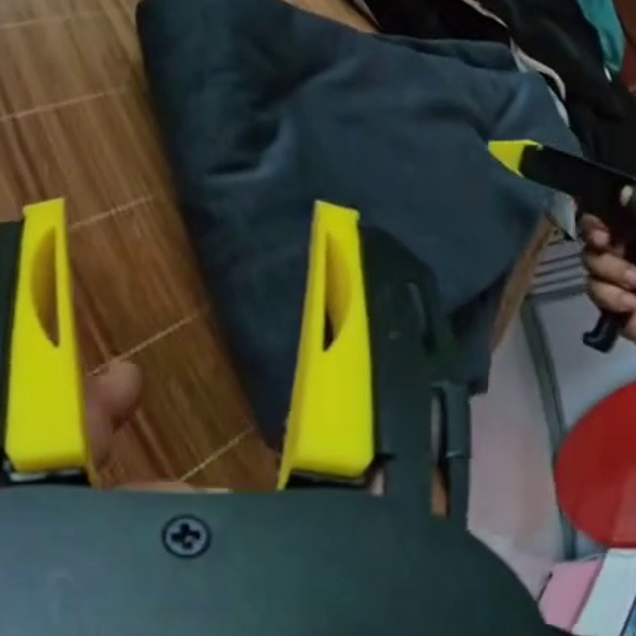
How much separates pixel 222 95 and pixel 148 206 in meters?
0.08

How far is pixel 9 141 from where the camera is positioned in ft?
0.58

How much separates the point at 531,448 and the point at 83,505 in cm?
248.5

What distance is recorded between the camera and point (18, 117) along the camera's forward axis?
0.18m

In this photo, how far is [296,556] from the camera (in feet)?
0.19

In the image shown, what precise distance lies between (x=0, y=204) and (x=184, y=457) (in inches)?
7.13

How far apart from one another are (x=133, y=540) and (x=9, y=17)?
12.30 inches

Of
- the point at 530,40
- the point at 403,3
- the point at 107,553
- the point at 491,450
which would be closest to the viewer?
the point at 107,553

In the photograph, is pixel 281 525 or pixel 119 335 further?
pixel 119 335

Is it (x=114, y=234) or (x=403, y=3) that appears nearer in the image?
(x=114, y=234)

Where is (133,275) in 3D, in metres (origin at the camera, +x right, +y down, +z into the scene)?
(-0.106, -0.022, 0.227)

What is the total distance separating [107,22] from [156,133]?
10.2 cm

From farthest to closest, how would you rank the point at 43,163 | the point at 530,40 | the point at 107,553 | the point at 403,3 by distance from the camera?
the point at 530,40 > the point at 403,3 > the point at 43,163 > the point at 107,553

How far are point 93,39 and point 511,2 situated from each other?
737 millimetres

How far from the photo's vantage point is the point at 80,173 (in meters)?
0.21

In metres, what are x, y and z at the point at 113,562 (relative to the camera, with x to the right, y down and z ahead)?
(-0.024, 0.035, 0.048)

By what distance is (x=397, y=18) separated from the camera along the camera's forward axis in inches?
17.94

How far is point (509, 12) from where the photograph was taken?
60.0 cm

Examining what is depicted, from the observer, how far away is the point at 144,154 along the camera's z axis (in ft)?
0.77

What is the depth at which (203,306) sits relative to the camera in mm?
256

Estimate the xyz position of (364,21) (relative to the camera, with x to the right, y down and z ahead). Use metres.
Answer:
(0.080, -0.351, 0.436)

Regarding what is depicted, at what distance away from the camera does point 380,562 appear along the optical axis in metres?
0.06
